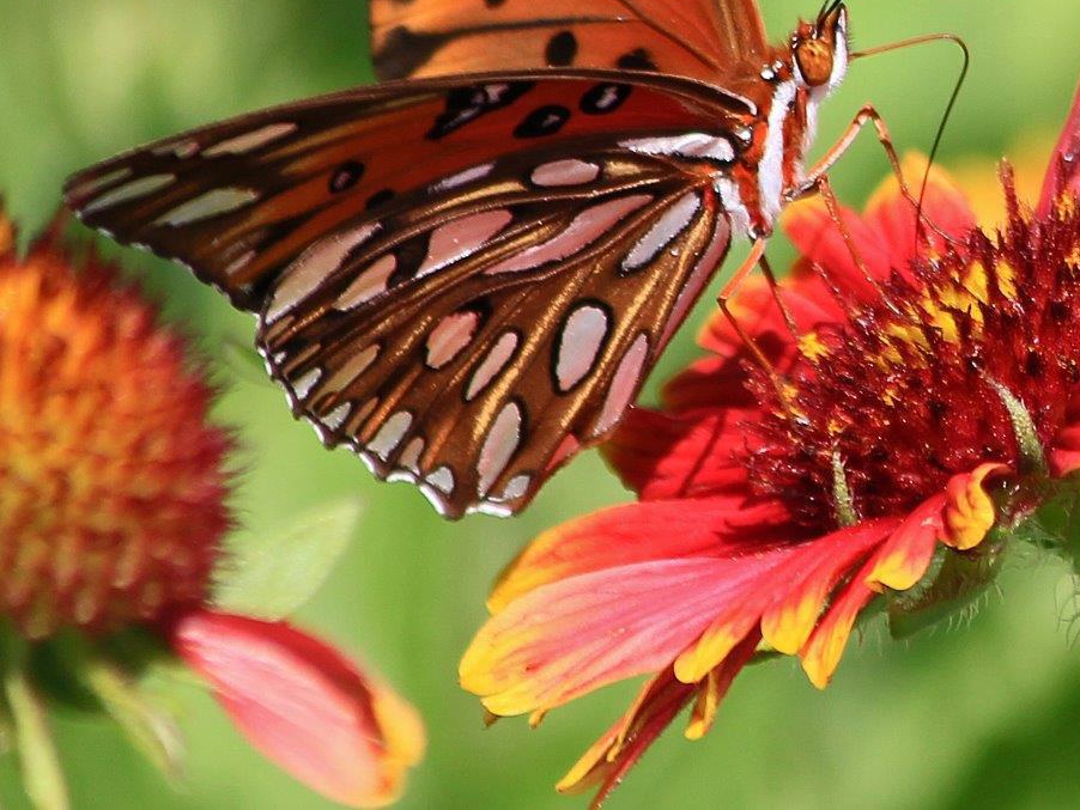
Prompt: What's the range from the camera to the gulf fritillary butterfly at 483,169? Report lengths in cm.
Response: The depth is 18.4 cm.

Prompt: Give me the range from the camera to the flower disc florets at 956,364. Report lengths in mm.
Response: The flower disc florets at 956,364 sits about 163 mm away.

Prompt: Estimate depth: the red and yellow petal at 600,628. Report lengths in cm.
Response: Approximately 15.2 cm.

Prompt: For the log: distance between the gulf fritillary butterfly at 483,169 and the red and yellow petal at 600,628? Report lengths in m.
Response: About 0.041 m.

